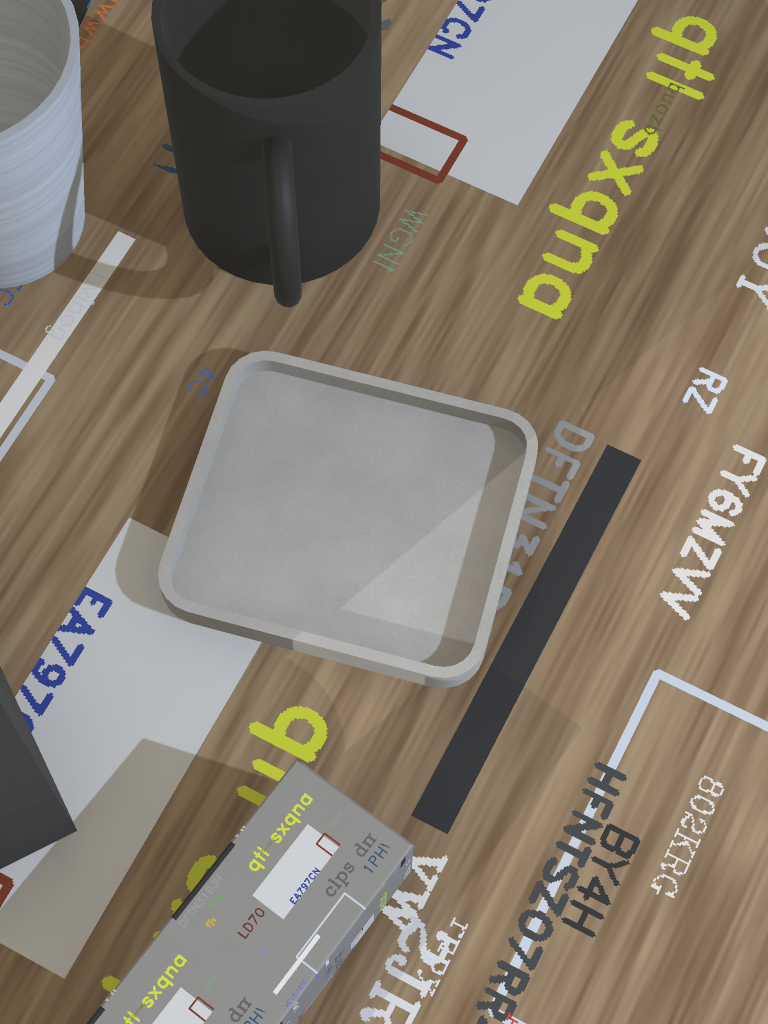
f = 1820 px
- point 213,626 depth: 0.64 metres
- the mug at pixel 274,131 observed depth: 0.60 metres
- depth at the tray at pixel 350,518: 0.65 metres
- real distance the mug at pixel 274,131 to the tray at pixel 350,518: 0.14 metres
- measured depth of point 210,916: 0.56 metres
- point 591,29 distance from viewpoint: 0.74 metres
